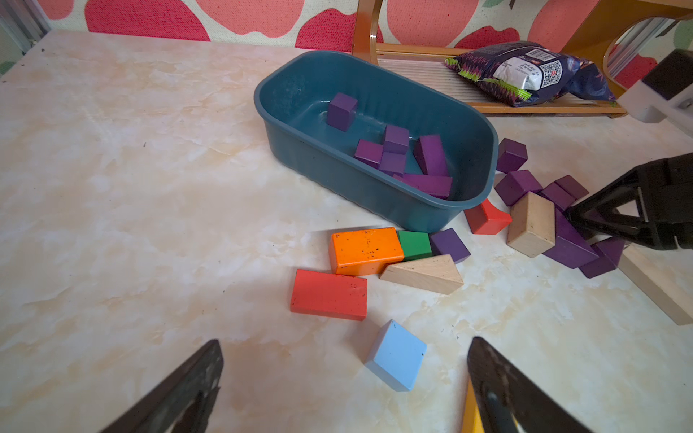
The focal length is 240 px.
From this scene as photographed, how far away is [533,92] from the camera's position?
0.358m

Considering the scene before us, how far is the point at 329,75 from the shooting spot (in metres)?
0.324

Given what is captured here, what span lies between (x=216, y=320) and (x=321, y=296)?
3.18 inches

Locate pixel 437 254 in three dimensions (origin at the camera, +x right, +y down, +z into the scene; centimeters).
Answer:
(9.1, 3.8, 23.2)

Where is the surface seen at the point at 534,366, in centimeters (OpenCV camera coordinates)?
(15.8, 11.9, 20.0)

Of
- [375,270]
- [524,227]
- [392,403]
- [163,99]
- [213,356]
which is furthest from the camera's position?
[163,99]

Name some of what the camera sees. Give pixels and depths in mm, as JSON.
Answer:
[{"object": "bin", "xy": [337, 172], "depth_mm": 231}]

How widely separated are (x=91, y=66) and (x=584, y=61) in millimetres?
710

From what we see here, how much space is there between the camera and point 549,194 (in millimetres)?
275

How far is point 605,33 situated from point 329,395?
722 mm

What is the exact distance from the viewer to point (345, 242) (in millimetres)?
204

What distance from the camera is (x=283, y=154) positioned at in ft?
0.839

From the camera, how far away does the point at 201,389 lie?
0.082m

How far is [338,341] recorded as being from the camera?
18.8 cm

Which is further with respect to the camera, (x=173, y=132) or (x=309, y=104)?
(x=309, y=104)

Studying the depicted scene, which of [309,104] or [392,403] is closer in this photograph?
[392,403]

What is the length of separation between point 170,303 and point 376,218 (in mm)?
191

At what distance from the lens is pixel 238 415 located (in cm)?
15.7
